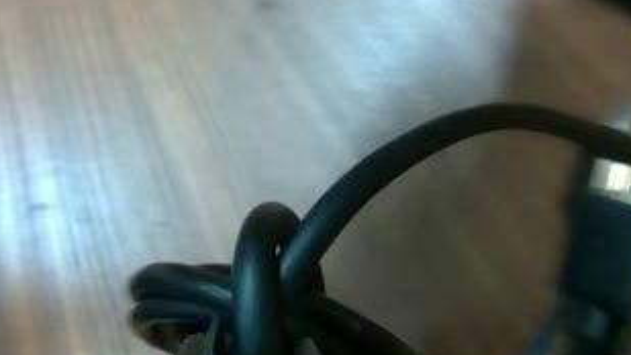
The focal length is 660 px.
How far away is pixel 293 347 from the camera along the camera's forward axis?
0.09 meters

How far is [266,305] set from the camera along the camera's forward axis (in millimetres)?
94

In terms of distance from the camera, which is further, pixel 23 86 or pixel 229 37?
pixel 23 86

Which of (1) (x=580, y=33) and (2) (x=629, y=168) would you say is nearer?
(2) (x=629, y=168)

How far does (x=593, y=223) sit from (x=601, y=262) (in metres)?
0.01

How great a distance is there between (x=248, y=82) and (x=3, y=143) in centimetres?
13.2

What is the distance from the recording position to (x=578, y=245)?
183mm

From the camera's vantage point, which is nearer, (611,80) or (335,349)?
(335,349)

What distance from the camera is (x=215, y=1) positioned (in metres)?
0.30

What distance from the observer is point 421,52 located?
0.26m

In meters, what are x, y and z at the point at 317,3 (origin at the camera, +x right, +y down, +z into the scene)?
(0.000, -0.076, 0.284)

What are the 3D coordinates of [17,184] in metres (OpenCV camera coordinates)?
(-0.142, 0.004, 0.305)

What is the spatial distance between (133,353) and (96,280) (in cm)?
3.6

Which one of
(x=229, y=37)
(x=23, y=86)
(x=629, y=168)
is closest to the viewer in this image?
(x=629, y=168)

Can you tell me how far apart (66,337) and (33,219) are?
59 millimetres

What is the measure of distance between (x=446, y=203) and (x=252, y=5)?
4.95 inches

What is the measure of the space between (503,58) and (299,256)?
175 mm

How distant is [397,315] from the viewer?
237mm

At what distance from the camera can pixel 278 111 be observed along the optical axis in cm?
27.4

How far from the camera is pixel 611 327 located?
0.599 feet

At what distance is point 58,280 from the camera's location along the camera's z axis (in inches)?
11.13

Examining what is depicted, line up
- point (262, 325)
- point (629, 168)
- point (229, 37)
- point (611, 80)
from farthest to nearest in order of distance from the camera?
point (229, 37) > point (611, 80) > point (629, 168) > point (262, 325)

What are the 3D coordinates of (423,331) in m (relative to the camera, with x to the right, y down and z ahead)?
(0.036, 0.052, 0.233)
